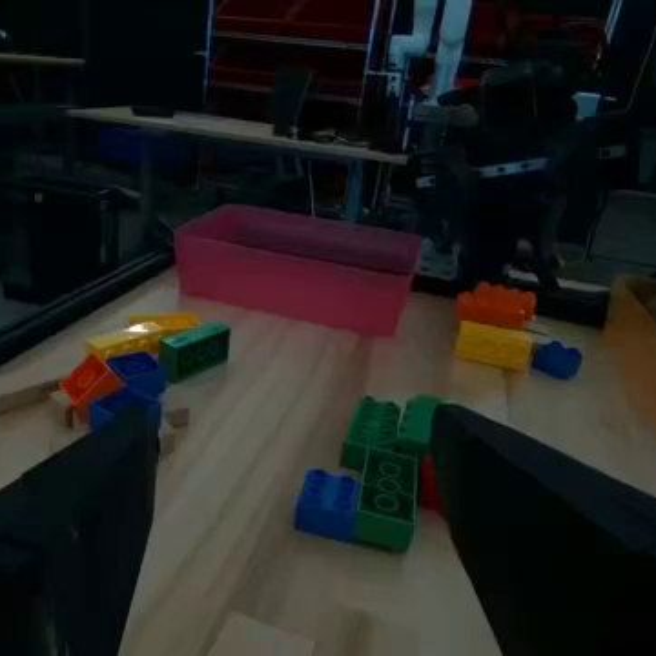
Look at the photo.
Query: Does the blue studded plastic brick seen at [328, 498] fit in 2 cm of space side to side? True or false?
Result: false
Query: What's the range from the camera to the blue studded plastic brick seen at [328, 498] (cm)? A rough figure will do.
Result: It's 33 cm away.
